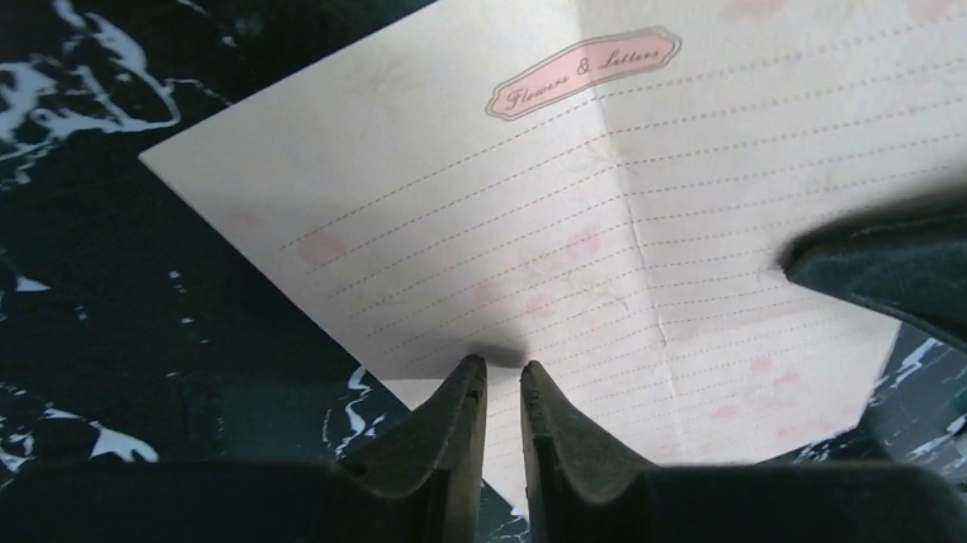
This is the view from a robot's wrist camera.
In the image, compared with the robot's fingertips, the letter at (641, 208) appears higher.
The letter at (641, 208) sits 5.7 cm from the gripper's fingertips.
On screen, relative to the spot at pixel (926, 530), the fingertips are higher.
